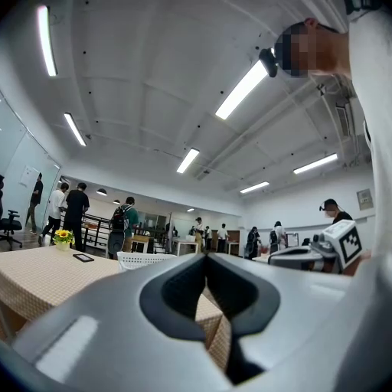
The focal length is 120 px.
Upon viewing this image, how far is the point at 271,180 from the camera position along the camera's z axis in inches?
159.34

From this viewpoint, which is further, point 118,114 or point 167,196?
point 167,196

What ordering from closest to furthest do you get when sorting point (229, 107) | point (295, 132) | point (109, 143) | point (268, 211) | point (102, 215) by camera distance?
point (229, 107)
point (295, 132)
point (109, 143)
point (268, 211)
point (102, 215)

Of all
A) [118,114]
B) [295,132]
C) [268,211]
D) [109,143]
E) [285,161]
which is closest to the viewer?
[295,132]

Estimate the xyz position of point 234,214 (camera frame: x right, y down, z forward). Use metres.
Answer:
(1.829, 0.877, 5.371)

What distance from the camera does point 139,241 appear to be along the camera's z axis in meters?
2.573

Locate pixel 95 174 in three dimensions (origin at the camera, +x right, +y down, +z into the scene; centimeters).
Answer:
(-348.2, -74.9, 330.8)

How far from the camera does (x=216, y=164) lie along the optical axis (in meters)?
3.842

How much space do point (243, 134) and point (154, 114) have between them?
7.488 ft

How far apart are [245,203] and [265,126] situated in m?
4.189

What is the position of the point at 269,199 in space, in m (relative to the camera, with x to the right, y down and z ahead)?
(3.319, 0.160, 4.630)

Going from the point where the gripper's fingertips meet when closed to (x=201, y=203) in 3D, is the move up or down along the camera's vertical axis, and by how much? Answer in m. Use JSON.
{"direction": "down", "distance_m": 0.252}

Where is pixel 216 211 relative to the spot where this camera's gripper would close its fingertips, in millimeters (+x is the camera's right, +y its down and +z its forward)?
(879, 644, 4898)

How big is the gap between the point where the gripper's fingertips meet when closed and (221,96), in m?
2.749

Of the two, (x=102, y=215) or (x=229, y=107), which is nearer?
(x=229, y=107)

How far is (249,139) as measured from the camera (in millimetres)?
2566

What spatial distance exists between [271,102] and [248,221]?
4.970m

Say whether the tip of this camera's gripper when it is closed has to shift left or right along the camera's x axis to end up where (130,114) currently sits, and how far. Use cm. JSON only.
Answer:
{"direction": "left", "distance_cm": 177.2}

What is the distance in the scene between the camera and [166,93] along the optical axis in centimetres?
195.8

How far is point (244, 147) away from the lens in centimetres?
279.7

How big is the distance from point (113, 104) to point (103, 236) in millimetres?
4388

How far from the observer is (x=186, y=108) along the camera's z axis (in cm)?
230.2

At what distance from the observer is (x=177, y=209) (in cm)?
588.1

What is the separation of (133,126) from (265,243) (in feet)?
21.309

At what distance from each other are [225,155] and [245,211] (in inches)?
134.26

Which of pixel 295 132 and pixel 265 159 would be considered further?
pixel 265 159

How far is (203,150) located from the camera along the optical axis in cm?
348.9
